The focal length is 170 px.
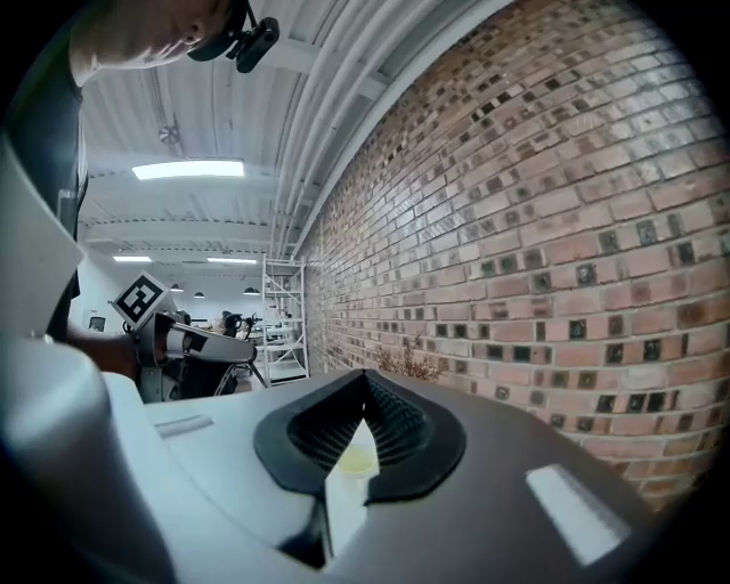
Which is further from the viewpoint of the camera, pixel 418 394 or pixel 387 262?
pixel 387 262

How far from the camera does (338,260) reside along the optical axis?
140.7 centimetres

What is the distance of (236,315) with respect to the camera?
148.6 cm

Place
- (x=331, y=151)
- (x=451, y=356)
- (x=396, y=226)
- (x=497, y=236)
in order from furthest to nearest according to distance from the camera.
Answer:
(x=331, y=151), (x=396, y=226), (x=451, y=356), (x=497, y=236)

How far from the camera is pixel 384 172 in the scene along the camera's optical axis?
0.865m

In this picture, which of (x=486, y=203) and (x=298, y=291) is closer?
(x=486, y=203)

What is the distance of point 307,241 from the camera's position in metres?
2.485

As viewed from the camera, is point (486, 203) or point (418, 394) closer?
point (418, 394)

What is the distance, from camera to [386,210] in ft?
2.817

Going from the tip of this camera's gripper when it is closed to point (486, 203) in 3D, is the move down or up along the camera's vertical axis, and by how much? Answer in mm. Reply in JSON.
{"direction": "up", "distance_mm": 307}

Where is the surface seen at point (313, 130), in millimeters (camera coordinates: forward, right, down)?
(1041, -419, -1231)

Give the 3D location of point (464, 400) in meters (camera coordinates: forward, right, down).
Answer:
(0.068, 0.047, 0.055)

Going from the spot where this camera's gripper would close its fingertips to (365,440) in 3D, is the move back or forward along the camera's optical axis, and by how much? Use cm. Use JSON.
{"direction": "forward", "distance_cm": 29.2}

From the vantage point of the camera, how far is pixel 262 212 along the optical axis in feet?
9.090

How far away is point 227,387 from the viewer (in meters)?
1.224

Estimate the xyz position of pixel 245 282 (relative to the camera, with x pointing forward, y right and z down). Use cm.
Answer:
(373.4, -297.2, -12.2)

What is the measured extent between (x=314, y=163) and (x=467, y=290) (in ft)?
5.553

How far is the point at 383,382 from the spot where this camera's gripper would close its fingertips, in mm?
23

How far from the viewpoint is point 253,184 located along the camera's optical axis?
6.443ft

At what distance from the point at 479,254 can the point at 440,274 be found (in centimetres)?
15.4

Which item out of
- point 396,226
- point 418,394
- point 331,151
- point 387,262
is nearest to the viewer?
point 418,394

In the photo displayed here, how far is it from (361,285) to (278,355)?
2.656 m

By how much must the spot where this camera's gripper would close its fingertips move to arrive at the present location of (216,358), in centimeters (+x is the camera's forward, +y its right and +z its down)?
(3.7, -15.6, 2.5)

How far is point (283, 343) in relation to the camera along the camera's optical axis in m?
2.612

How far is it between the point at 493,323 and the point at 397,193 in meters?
0.705

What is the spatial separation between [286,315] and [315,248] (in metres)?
1.423

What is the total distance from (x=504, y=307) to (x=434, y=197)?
1.528 feet
